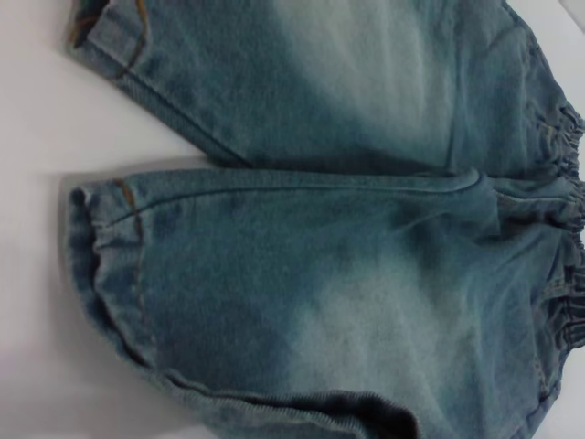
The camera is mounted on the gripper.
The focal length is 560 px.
**Question:** Depth-wise, which is further back, point [108, 113] or point [430, 386]? Answer in a sentence.
**Answer:** I think point [430, 386].

**Question:** Depth-wise, which is further back, point [56, 241] or point [301, 300]? Answer in a sentence.
**Answer:** I think point [301, 300].

**Question:** Depth-wise, which is further back, point [409, 80] or point [314, 380]? Answer in a sentence.
**Answer:** I think point [409, 80].

**Question:** Distance of point [337, 151] from the lens? Answer in a sentence.
**Answer:** It's 281mm away.

